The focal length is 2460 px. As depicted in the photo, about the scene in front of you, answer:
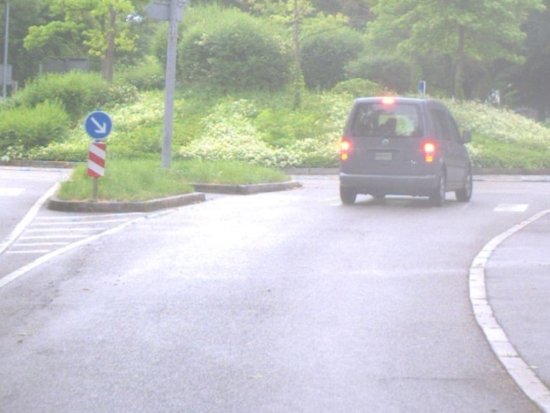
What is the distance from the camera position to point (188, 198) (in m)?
36.9

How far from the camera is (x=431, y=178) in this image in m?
40.8

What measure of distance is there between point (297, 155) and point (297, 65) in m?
6.86

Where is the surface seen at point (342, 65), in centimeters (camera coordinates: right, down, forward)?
(184, -379, 6687)

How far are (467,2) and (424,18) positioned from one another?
5652 mm

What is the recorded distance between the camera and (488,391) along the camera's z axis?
1454 centimetres

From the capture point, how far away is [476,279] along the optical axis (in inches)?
997

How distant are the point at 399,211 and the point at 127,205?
17.8 ft

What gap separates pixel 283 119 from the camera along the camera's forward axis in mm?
59106

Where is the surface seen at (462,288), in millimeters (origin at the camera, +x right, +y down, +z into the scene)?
(1828, 787, 24104)

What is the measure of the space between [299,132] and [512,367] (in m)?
43.3

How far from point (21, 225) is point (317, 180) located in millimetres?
15249

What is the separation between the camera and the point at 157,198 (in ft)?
122

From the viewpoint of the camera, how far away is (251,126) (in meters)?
58.9

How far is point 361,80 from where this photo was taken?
219 feet

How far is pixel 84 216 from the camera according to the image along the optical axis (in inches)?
1433

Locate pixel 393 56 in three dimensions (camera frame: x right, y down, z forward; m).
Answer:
(3.24, -4.05, 67.24)
